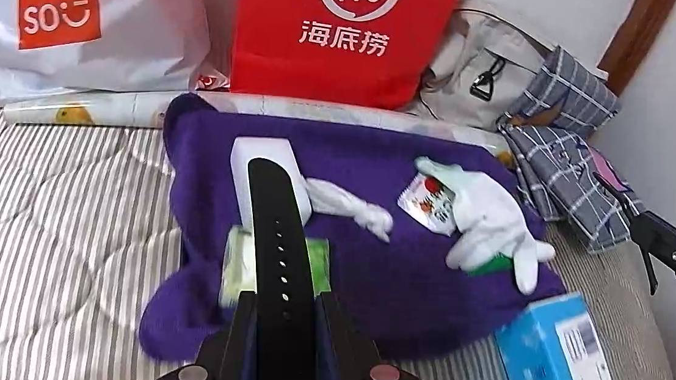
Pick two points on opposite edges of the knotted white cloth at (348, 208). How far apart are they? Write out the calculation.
Actual size ≈ 7.9 cm
Edges: (306, 190), (393, 227)
Size in pixels = sqrt((393 - 306)^2 + (227 - 190)^2) = 95 px
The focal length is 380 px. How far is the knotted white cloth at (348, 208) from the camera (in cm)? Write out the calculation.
Depth = focal length * actual size / size in pixels = 380 * 7.9 / 95 = 31.6 cm
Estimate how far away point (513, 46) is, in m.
0.38
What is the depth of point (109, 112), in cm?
32.4
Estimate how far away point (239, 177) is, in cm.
29.7
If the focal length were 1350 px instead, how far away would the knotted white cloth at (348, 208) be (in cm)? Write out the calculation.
Depth = focal length * actual size / size in pixels = 1350 * 7.9 / 95 = 112.3 cm
